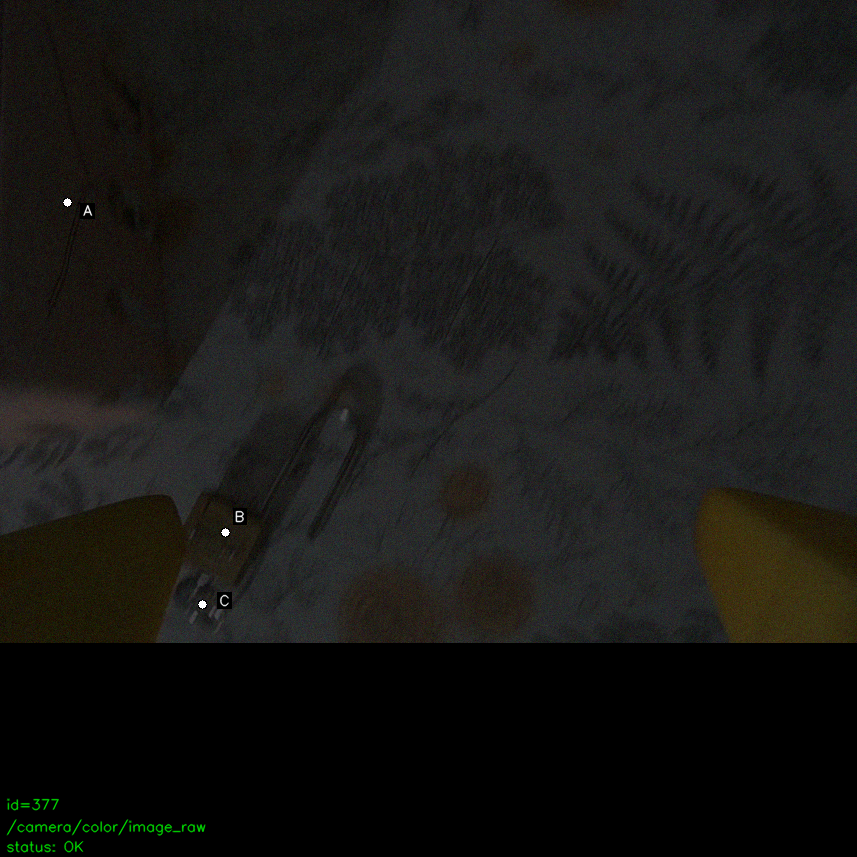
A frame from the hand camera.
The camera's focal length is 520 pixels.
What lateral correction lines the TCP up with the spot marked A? 133 millimeters to the left.
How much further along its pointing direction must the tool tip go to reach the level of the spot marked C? 69 millimeters.
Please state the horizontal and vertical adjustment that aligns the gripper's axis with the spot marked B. 81 millimeters to the left, then 89 millimeters down.
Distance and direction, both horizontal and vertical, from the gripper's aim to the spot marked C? 92 millimeters to the left, then 117 millimeters down.
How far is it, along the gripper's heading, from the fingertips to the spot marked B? 80 millimeters.
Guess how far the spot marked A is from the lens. 188 millimeters.
